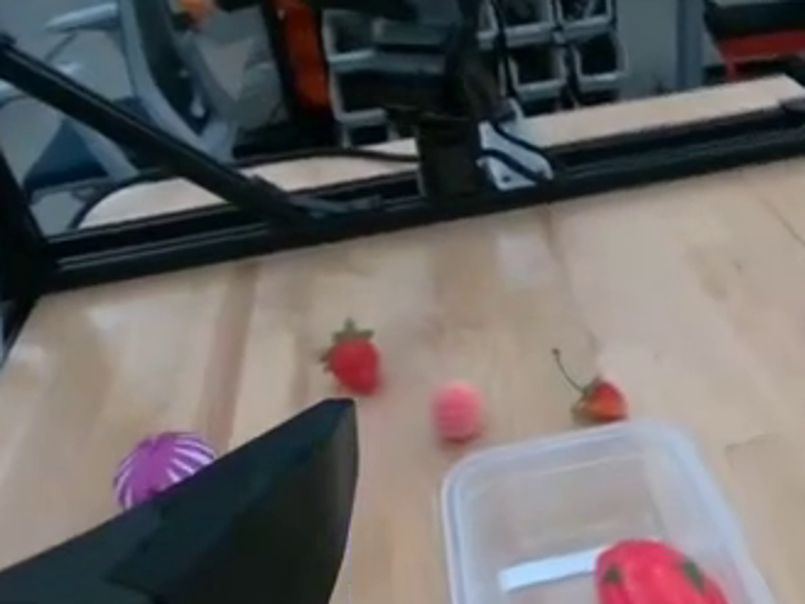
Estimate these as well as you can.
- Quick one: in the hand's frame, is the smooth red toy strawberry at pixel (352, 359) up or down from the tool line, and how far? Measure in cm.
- 16.0 cm down
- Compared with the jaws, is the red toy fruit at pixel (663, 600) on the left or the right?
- right
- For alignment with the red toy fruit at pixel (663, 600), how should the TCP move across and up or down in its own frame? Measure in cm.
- 5.0 cm right; 17.0 cm down
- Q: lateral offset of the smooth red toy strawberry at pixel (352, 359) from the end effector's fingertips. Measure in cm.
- 11.2 cm left
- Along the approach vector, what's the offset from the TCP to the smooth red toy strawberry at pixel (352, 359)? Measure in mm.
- roughly 360 mm
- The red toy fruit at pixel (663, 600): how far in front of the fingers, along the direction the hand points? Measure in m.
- roughly 0.158 m
